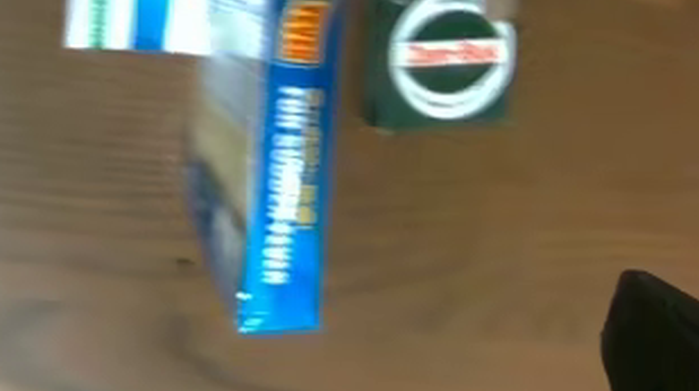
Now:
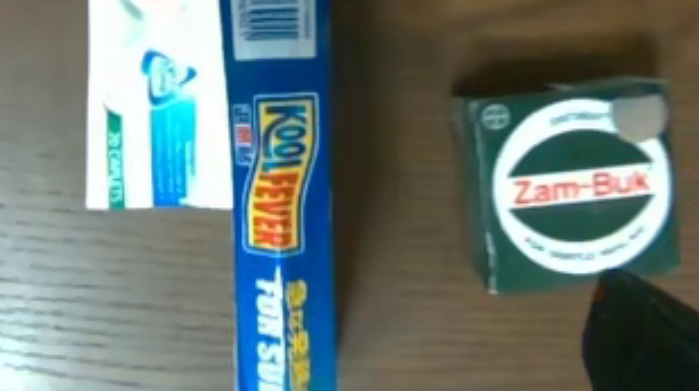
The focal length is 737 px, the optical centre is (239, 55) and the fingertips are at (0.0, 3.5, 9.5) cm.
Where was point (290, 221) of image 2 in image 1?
[317, 42]
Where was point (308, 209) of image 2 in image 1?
[330, 35]
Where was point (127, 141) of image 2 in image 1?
out of view
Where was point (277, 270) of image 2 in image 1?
[302, 78]
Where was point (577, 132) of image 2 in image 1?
[455, 11]
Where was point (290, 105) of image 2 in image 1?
out of view
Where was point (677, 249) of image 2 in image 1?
[508, 103]
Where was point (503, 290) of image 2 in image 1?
[384, 127]
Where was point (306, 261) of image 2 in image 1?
[326, 74]
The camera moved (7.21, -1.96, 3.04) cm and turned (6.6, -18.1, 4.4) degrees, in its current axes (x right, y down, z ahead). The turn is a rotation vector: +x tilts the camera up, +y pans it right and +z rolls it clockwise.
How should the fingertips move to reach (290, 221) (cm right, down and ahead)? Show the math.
Match in image 1: (317, 42)
Lens distortion: small
Corrected for the turn = (317, 42) rotated by (-6.6, 18.1, -4.4) degrees = (572, 114)
Parallax in x = 572 − 290 = 282 px
Pixels from centre = 572 − 239 = 333 px
Depth = (focal length × move right − pixels from centre × move ahead) / parallax = (737 × 7.21 − 333 × 3.04) / 282 = (5313.77 − 1012.32) / 282 = 4301.45 / 282 = 15.3 cm
Right of the camera = (x − centre x) × depth / focal length = (290 − 239) × 15.3 / 737 = 1.1 cm
Down from the camera = (y − centre y) × depth / focal length = (221 − 55) × 15.3 / 737 = 3.4 cm
From the fingertips = (right, down, depth) − fingertips = (1.1, 3.4, 15.3) − (0.0, 3.5, 9.5) = (1.1, -0.1, 5.8) cm
Is that point where the fingertips would close? no
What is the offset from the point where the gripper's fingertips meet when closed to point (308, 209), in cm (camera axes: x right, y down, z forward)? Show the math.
Match in image 1: (330, 35)
Lens distortion: small
Corrected for the turn = (330, 35) rotated by (-6.6, 18.1, -4.4) degrees = (587, 106)
Parallax in x = 587 − 308 = 279 px
Pixels from centre = 587 − 239 = 348 px
Depth = (focal length × move right − pixels from centre × move ahead) / parallax = (737 × 7.21 − 348 × 3.04) / 279 = (5313.77 − 1057.92) / 279 = 4255.85 / 279 = 15.3 cm
Right of the camera = (x − centre x) × depth / focal length = (308 − 239) × 15.3 / 737 = 1.4 cm
Down from the camera = (y − centre y) × depth / focal length = (209 − 55) × 15.3 / 737 = 3.2 cm
From the fingertips = (right, down, depth) − fingertips = (1.4, 3.2, 15.3) − (0.0, 3.5, 9.5) = (1.4, -0.3, 5.8) cm
Is that point where the fingertips would close? no
